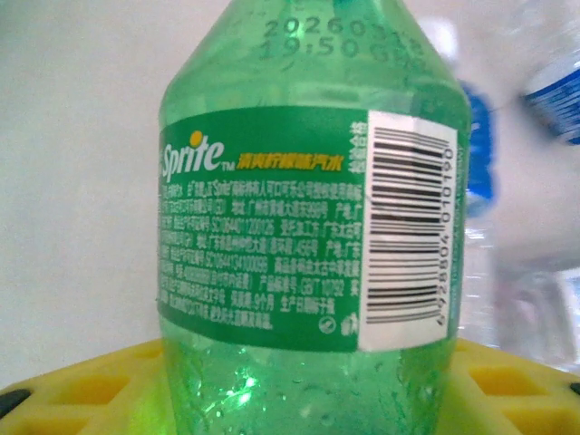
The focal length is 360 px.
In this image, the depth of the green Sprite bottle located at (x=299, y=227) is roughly 5.1 centimetres.
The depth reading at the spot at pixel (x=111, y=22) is 17.6 centimetres.
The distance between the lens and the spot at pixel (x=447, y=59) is 22.1 centimetres.
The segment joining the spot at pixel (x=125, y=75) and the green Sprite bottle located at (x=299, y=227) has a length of 16.4 centimetres.
